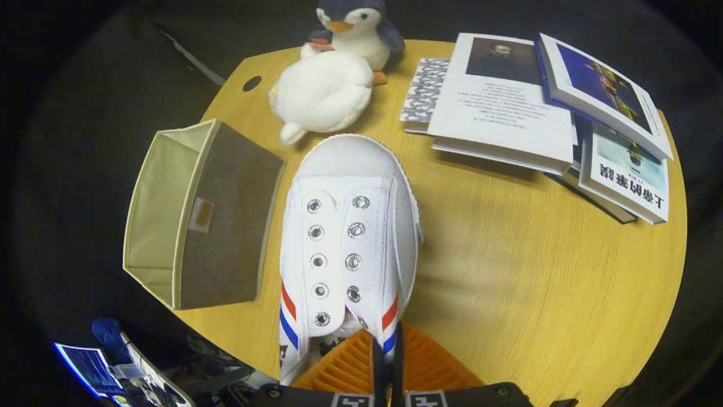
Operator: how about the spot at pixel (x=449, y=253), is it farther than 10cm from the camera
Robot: yes
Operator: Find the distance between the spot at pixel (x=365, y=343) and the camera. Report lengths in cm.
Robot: 10.9cm
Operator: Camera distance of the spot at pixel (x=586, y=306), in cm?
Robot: 19.4cm
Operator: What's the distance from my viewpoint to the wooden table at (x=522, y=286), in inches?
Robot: 9.0in
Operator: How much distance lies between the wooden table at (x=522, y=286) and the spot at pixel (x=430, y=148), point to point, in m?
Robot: 0.216m
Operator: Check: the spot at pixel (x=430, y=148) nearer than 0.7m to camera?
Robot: yes
